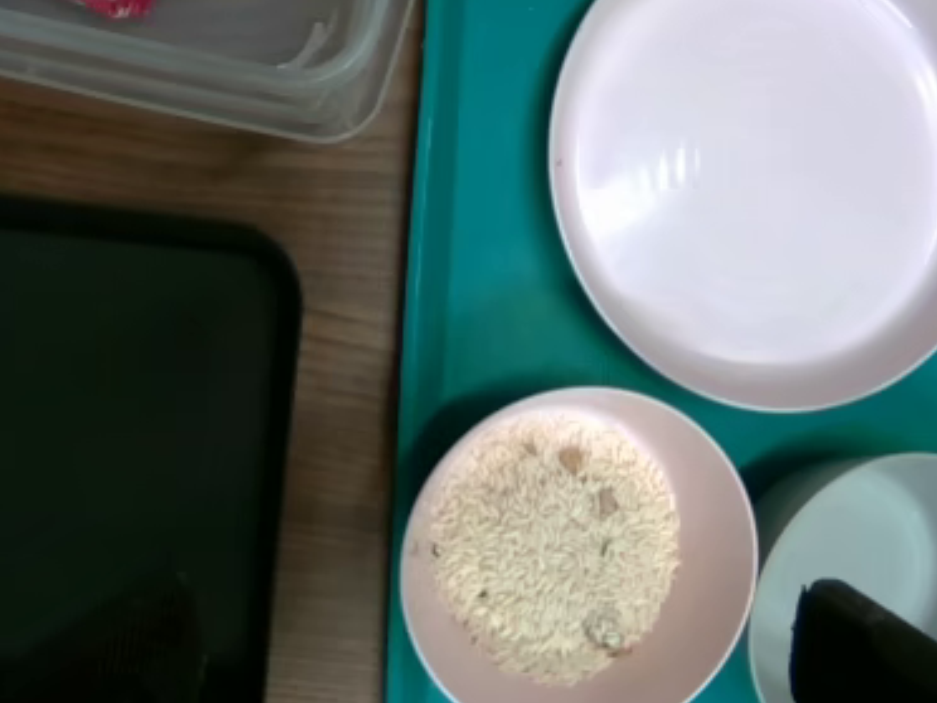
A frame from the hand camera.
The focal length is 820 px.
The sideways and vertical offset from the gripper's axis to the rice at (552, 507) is 1.9cm right and 11.9cm down.
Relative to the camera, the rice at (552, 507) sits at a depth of 29.6cm.
